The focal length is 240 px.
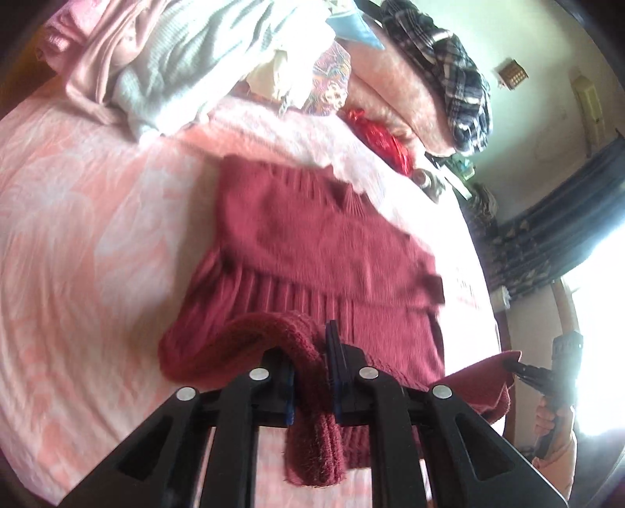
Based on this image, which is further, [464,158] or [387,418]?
[464,158]

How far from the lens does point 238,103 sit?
43.4cm

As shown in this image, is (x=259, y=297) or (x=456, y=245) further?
(x=456, y=245)

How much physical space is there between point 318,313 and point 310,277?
51 millimetres

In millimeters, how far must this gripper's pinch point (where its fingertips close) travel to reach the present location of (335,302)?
204

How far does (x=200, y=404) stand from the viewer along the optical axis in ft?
0.207

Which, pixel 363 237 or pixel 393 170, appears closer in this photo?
pixel 363 237

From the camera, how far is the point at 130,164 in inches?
9.89

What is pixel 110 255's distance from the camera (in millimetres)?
196

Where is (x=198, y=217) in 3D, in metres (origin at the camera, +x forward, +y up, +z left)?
(0.280, 0.062, 0.145)

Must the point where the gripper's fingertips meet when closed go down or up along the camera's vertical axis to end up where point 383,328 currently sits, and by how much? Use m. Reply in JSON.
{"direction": "down", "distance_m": 0.067}

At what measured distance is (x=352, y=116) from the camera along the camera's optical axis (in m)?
0.677

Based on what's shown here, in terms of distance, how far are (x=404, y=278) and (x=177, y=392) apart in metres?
0.440

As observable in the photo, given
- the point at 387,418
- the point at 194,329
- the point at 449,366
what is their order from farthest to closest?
the point at 449,366 > the point at 194,329 > the point at 387,418

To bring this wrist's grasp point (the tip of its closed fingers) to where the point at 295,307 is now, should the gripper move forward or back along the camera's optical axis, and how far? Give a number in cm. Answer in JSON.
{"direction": "forward", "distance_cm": 16.0}

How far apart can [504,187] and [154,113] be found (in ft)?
9.550

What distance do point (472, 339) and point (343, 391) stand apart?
672mm

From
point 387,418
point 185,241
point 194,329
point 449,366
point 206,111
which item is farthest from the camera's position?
point 449,366

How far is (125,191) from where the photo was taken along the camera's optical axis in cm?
23.4

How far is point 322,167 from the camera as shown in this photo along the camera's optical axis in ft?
1.547

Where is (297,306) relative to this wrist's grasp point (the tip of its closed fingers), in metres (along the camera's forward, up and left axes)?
(0.163, -0.017, 0.016)

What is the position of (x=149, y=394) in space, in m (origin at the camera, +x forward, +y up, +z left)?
(0.166, -0.125, 0.156)

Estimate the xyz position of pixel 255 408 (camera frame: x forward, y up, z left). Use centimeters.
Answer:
(6.6, -4.6, 1.8)

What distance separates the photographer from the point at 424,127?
69.4cm

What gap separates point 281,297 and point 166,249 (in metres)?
0.150

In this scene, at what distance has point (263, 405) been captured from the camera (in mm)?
68

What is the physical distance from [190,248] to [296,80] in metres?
0.355
